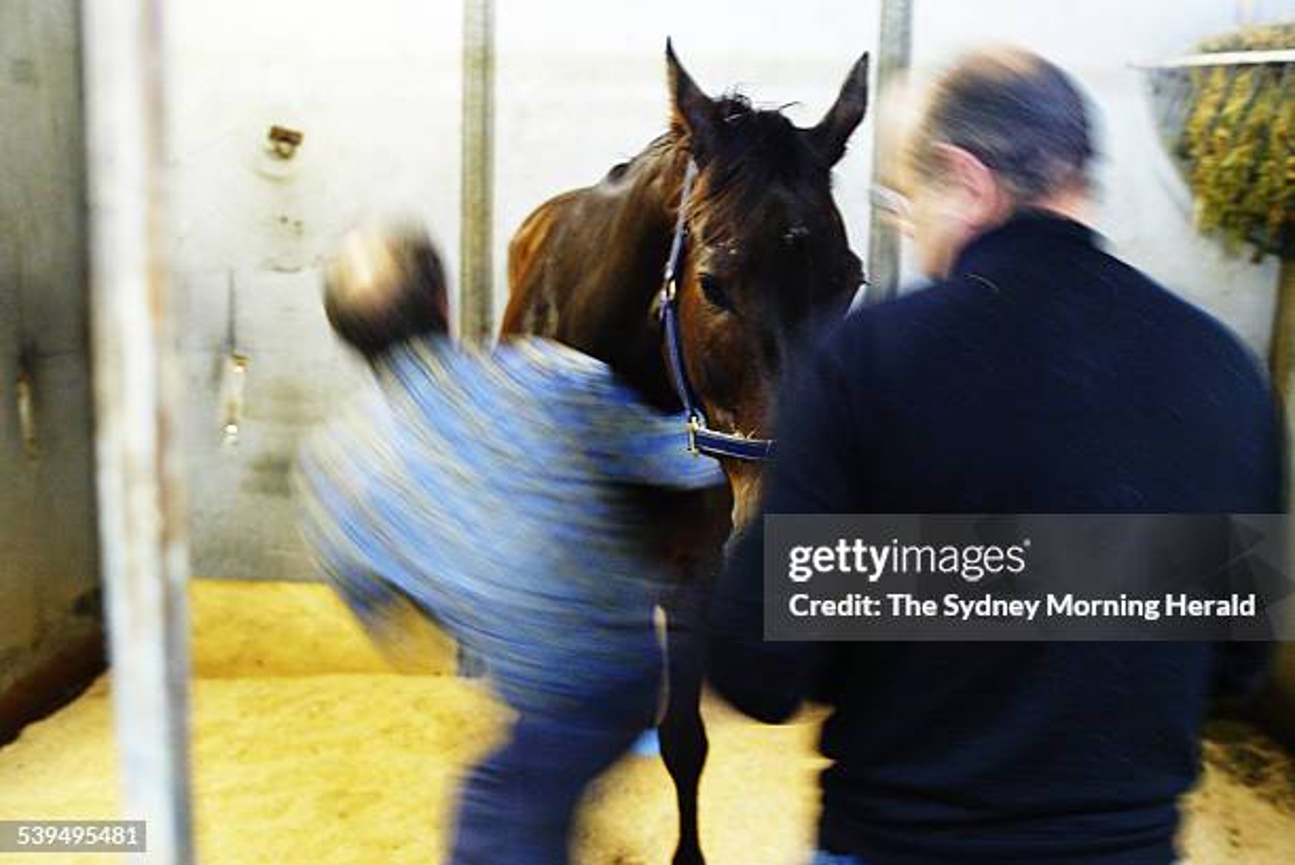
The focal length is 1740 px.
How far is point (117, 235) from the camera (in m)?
1.578
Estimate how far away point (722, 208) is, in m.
2.876
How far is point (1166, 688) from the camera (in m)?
1.906
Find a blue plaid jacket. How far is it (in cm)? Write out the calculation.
Location: (502, 508)
Edges: (345, 415), (654, 601)
Apparent span = √((654 - 345)² + (601 - 415)²) = 361 px
Real span ≈ 46.0 cm
Depth = focal length · real span / apparent span = 1740 · 46.0 / 361 = 221.7 cm
